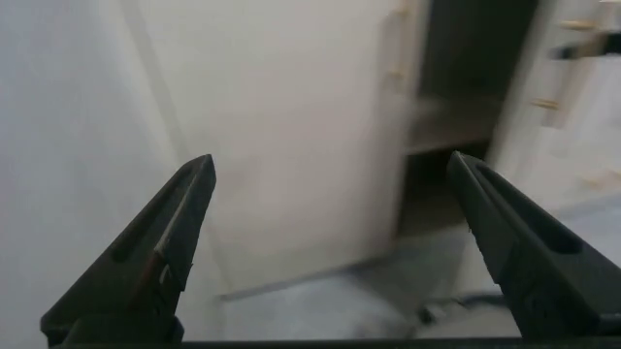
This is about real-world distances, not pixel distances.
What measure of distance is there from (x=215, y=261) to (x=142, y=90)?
387 mm

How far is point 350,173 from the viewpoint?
2.037 ft

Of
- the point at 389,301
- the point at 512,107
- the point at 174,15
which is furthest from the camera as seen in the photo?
the point at 389,301

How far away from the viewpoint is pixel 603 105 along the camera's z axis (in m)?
0.628

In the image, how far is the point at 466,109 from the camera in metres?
0.557

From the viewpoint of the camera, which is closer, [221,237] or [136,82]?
[136,82]

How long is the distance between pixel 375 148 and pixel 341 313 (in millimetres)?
428

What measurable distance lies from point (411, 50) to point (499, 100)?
218 millimetres

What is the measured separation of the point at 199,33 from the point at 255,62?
80 millimetres

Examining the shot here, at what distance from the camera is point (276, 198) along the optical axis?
0.609 metres

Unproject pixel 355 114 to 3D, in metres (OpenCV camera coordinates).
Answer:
(0.076, -0.109, 0.533)

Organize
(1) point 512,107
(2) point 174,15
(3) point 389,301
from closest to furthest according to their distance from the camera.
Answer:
(2) point 174,15
(1) point 512,107
(3) point 389,301

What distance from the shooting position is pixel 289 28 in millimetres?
419

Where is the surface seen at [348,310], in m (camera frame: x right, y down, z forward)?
(0.094, 0.324, 0.779)

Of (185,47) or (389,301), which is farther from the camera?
(389,301)

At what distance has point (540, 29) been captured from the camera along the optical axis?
49.4 centimetres

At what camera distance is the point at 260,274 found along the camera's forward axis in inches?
29.39

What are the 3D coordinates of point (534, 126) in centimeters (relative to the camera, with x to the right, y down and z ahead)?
(43.6, -10.3, 61.2)

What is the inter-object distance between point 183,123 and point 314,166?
0.767ft

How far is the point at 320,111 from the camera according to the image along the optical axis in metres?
0.514

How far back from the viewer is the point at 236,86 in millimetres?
460

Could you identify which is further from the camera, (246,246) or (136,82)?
(246,246)

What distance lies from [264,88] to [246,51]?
0.193ft
